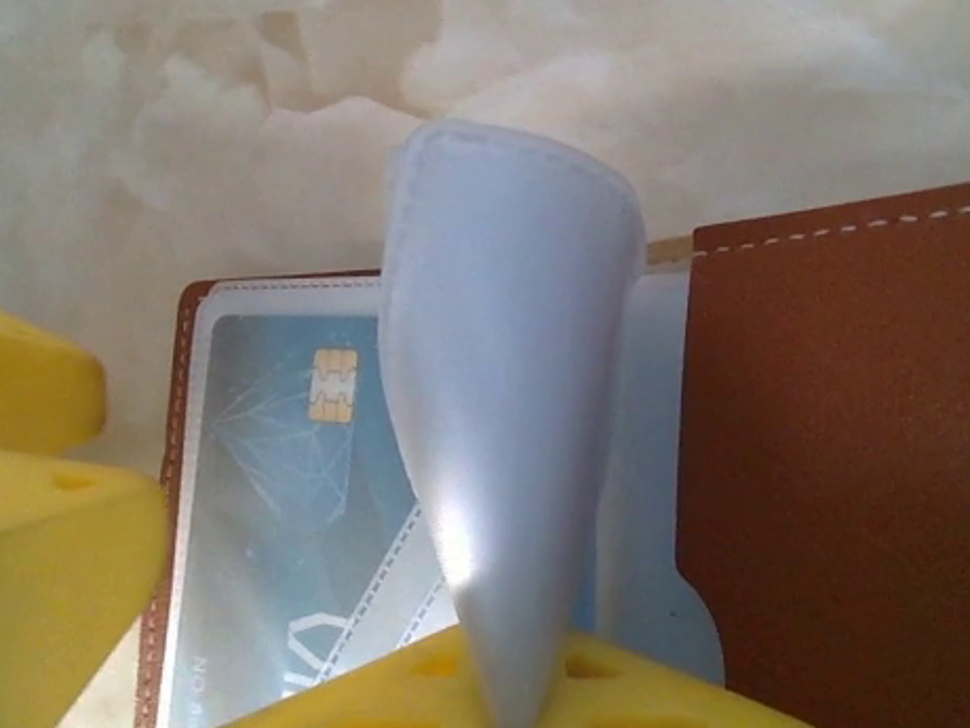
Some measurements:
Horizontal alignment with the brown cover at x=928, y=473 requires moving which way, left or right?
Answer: Right, judging by the image.
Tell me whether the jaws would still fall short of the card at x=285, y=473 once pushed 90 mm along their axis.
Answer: no
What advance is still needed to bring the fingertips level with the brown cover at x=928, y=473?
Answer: Still 1.2 cm.
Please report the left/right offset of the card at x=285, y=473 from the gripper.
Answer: Roughly 3.4 cm left for the card at x=285, y=473.
